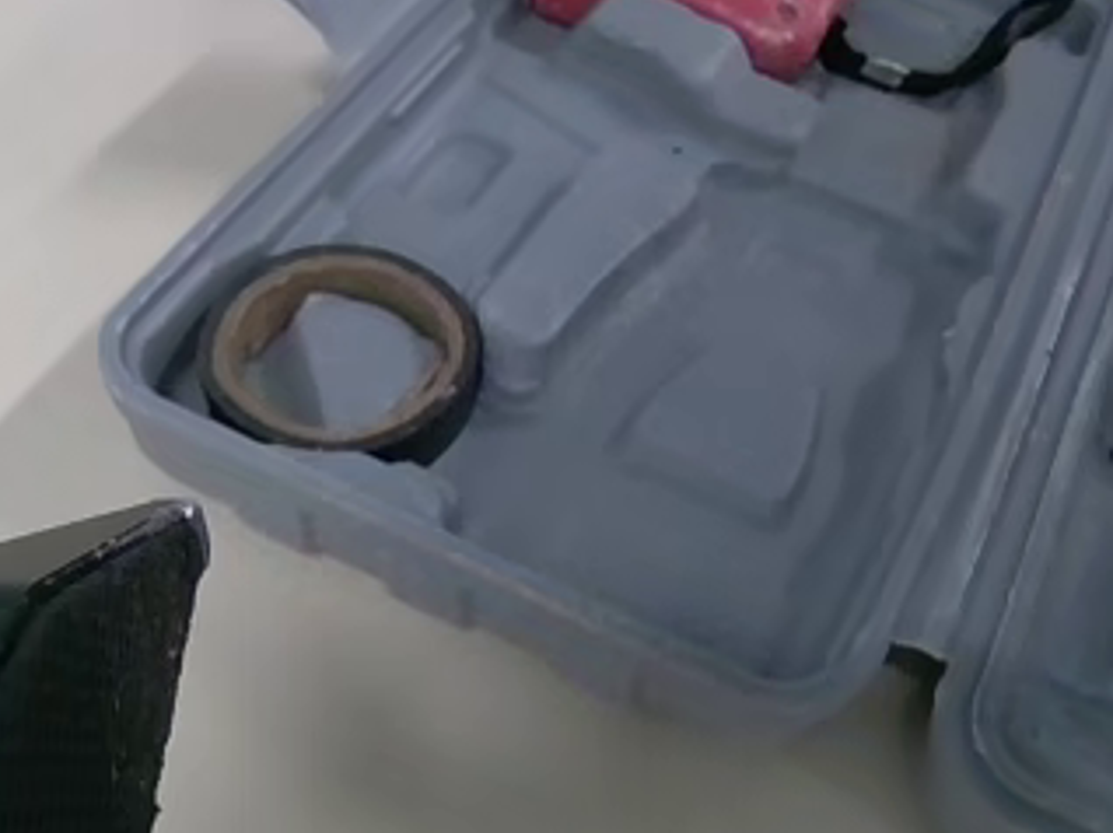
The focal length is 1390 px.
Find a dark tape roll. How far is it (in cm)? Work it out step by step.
Pixel: (393, 285)
Opposite edges: (203, 329), (481, 368)
Size in pixels = sqrt((481 - 203)**2 + (368 - 329)**2) = 281 px
Actual size ~ 4.3 cm
Distance from the camera = focal length * actual size / size in pixels = 1390 * 4.3 / 281 = 21.3 cm
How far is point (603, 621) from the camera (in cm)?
18.0
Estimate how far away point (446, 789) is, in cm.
18.5
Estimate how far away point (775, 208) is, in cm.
25.0
